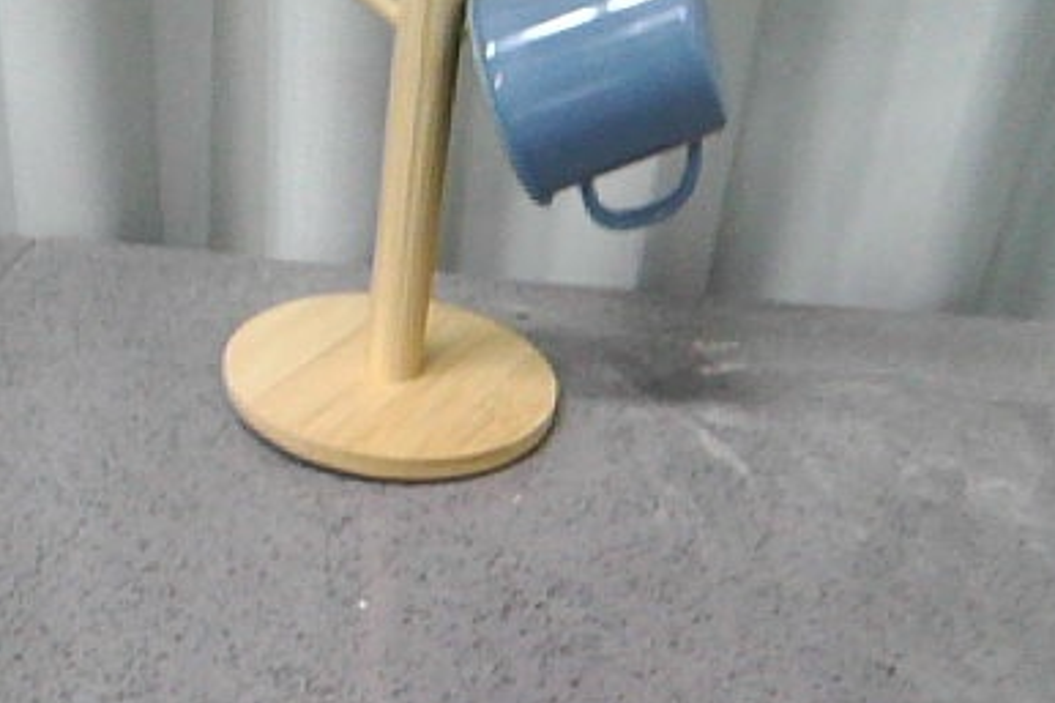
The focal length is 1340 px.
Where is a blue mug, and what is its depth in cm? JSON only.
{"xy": [594, 69], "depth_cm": 40.8}
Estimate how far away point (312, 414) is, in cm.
47.4
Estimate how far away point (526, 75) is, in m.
0.410
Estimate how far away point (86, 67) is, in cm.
59.7
